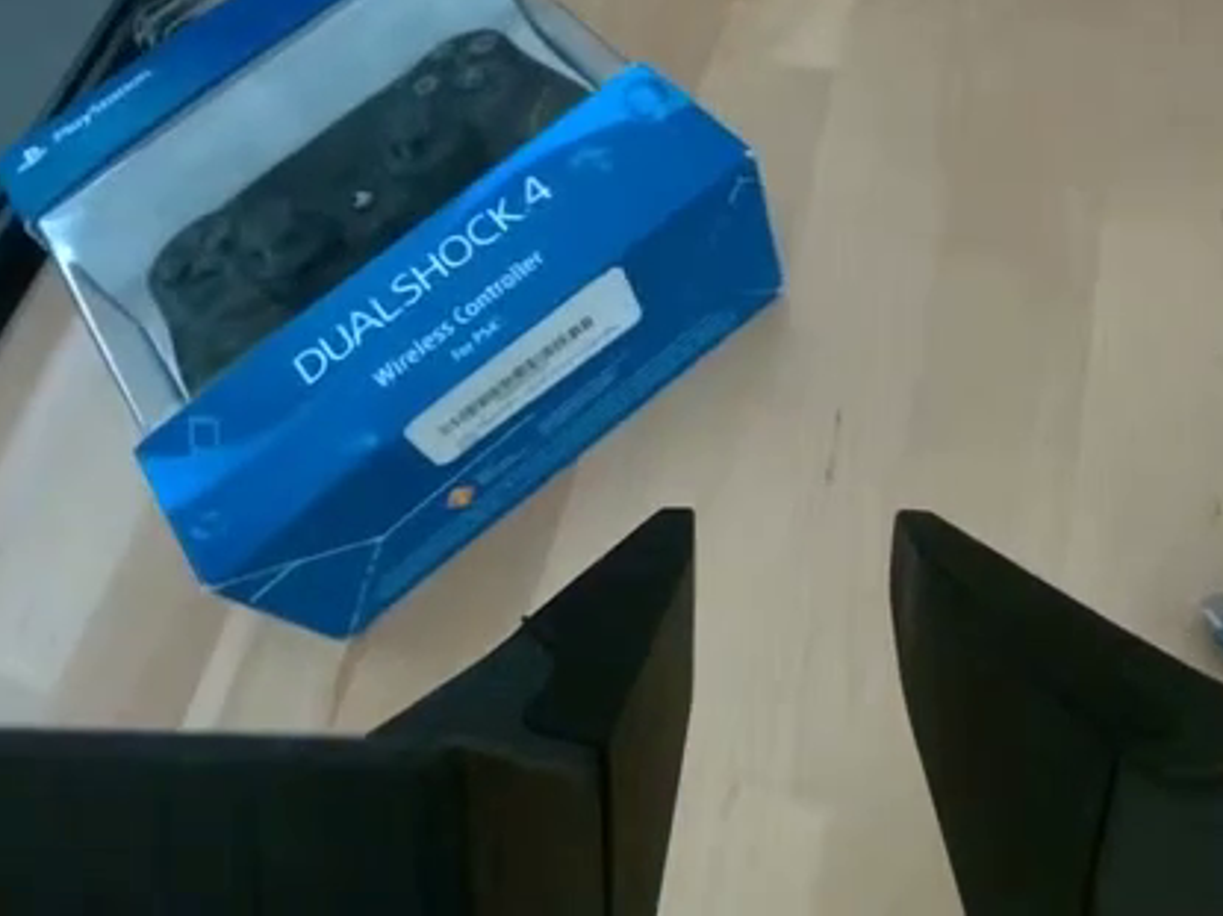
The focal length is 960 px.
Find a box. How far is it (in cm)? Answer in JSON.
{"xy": [396, 219], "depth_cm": 27.7}
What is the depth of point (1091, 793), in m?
0.06
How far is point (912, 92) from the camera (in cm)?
33.0
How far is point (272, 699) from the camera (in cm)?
27.4
